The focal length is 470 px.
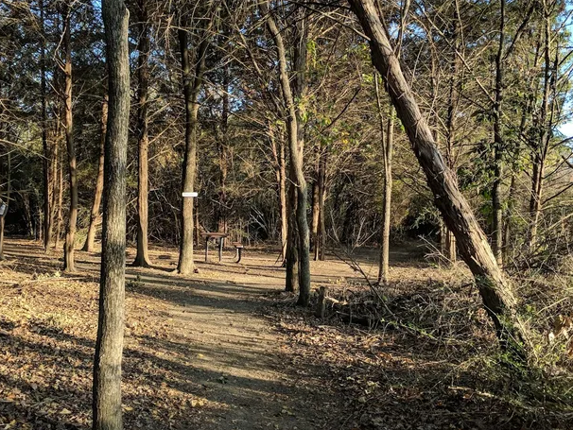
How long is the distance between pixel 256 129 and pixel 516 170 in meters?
11.6

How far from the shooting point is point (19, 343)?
6.38 meters

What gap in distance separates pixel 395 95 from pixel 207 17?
4489mm

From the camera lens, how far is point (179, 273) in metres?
14.4

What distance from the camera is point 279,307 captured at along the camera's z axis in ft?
34.8

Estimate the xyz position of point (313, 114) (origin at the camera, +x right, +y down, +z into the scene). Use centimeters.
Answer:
(56, -212, 1011)

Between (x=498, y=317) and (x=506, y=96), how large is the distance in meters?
5.06

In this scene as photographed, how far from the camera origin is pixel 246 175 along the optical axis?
77.0 ft

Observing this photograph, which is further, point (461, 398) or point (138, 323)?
point (138, 323)

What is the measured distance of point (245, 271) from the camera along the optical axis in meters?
16.4

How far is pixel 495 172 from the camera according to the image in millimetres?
7596

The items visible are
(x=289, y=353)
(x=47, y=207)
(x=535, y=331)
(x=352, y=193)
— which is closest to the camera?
(x=535, y=331)

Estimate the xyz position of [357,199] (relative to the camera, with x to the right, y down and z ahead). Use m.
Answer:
(3.86, -0.81, 25.94)

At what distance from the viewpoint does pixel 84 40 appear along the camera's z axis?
1624 centimetres

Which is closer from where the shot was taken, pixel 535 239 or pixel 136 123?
pixel 535 239

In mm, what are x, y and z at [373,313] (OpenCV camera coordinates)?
(1693, 1935, 9376)

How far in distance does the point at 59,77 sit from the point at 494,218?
1537 centimetres

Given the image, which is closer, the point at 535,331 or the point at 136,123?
the point at 535,331

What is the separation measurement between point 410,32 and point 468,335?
27.7 feet

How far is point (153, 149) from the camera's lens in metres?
21.7

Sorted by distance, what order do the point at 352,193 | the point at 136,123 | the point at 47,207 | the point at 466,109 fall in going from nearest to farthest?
the point at 466,109
the point at 136,123
the point at 47,207
the point at 352,193

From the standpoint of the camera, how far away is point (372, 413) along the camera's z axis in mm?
5417

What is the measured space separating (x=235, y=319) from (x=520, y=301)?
588 centimetres
